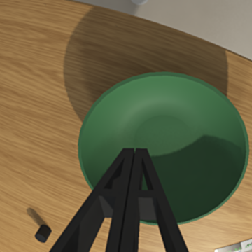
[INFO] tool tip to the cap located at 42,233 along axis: 6.9 cm
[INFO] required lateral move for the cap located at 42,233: left
